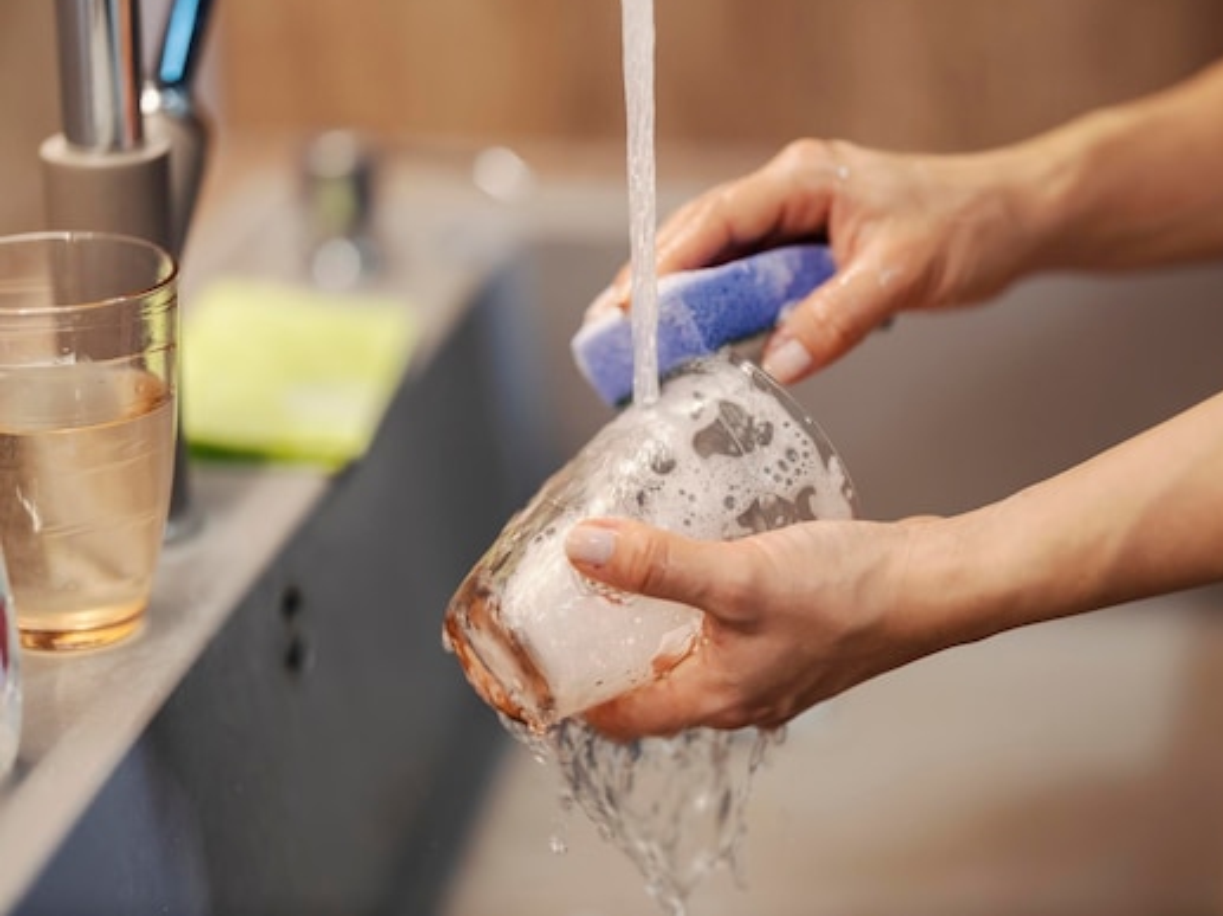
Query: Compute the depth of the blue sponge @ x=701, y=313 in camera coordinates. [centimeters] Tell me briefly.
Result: Approximately 78.8 cm.
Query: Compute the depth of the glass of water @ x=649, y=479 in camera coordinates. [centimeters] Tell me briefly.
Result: Approximately 74.8 cm.
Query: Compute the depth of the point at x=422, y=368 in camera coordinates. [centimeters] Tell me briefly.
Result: Approximately 99.8 cm.
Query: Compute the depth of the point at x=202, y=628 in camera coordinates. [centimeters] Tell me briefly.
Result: Approximately 80.1 cm.
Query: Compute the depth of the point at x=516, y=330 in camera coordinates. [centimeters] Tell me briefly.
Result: Approximately 108.0 cm.
